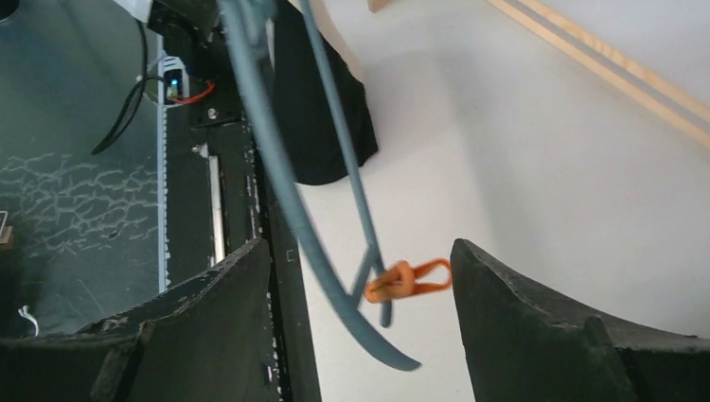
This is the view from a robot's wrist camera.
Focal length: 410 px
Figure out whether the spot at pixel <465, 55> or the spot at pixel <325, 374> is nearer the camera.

Closer: the spot at pixel <325, 374>

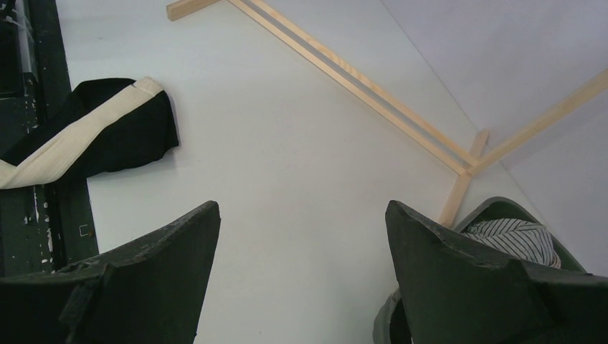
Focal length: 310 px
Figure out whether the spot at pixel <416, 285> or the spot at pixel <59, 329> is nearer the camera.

Closer: the spot at pixel <59, 329>

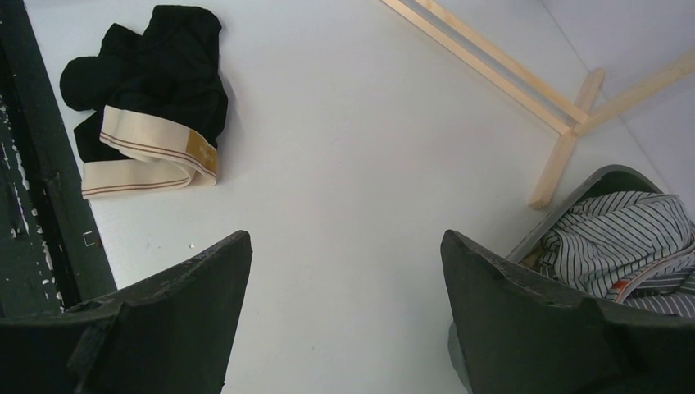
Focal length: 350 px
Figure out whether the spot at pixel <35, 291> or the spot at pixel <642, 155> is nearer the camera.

Closer: the spot at pixel <35, 291>

